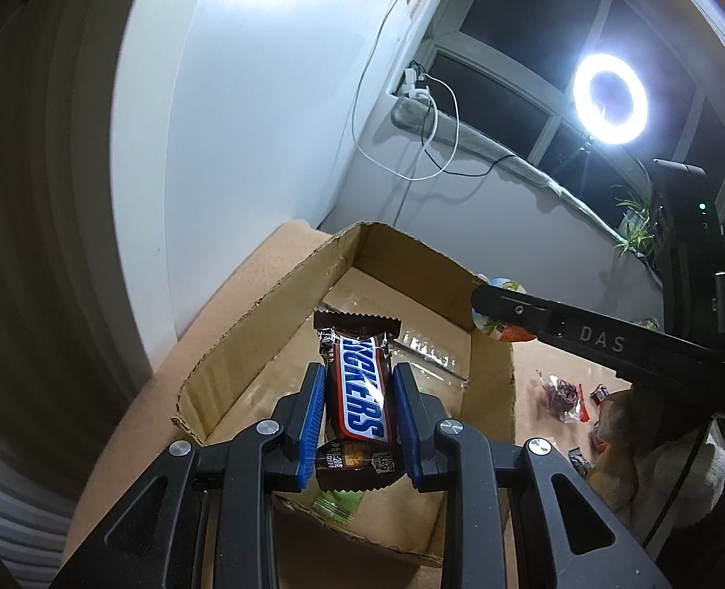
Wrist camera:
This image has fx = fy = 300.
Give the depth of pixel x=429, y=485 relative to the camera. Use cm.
6.5 cm
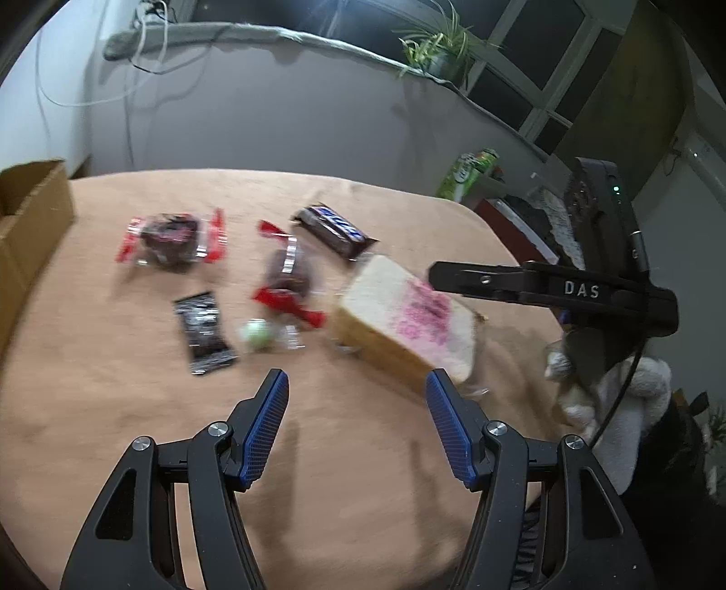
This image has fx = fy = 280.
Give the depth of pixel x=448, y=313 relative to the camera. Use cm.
20.3 cm
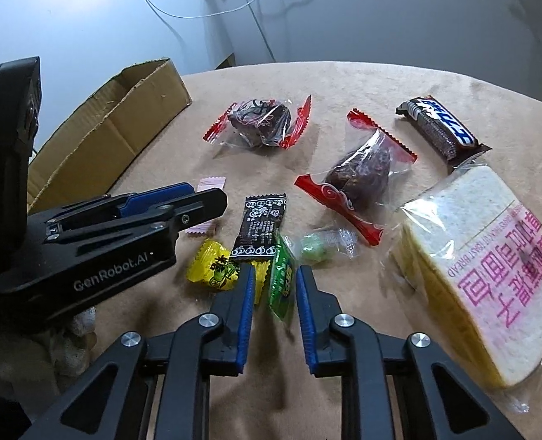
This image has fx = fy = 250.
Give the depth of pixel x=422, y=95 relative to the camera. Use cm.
18.5 cm
